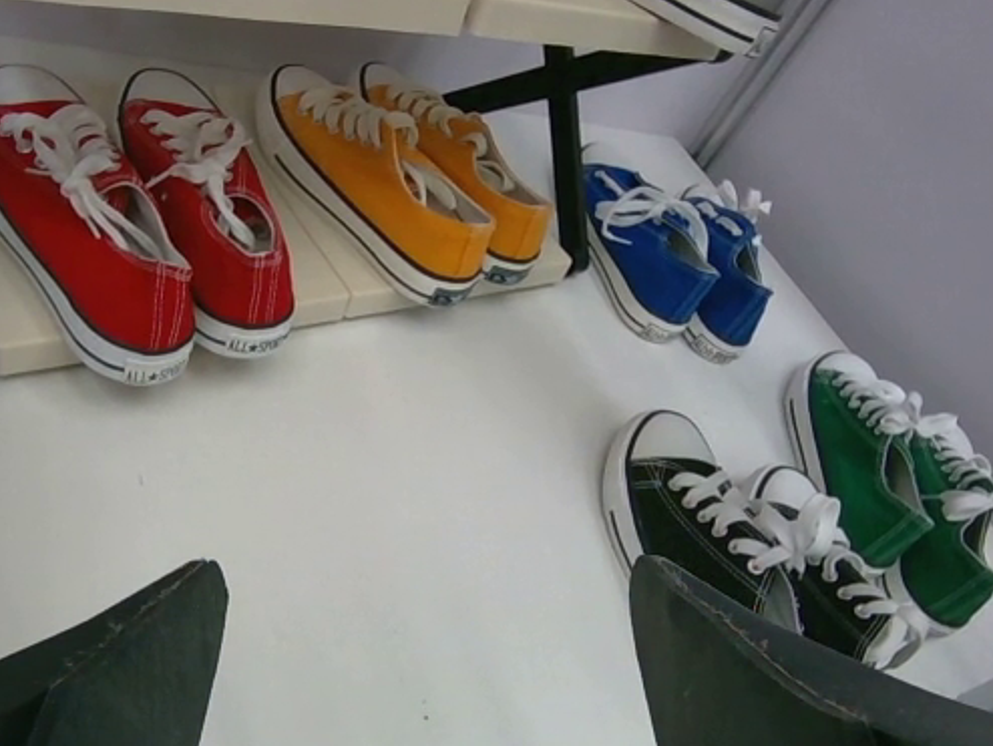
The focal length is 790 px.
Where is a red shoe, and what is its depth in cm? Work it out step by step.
Pixel: (59, 194)
Endpoints: (23, 263), (142, 185)
Span in pixels = √((142 − 23)² + (263 − 185)²) = 142 px
Physical span ≈ 7.9 cm
Distance from the camera = focal length × physical span ÷ span in pixels = 790 × 7.9 ÷ 142 = 44.0 cm
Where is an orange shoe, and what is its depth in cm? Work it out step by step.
Pixel: (344, 149)
Endpoints: (333, 219), (414, 141)
Span in pixels = √((414 − 333)² + (219 − 141)²) = 112 px
Physical span ≈ 8.0 cm
Distance from the camera = focal length × physical span ÷ span in pixels = 790 × 8.0 ÷ 112 = 56.4 cm
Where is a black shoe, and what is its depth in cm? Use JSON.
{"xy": [672, 505], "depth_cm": 51.4}
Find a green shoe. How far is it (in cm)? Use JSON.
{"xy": [841, 411], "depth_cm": 66.3}
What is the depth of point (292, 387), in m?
0.508
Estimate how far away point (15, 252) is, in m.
0.449
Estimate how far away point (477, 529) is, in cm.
49.8
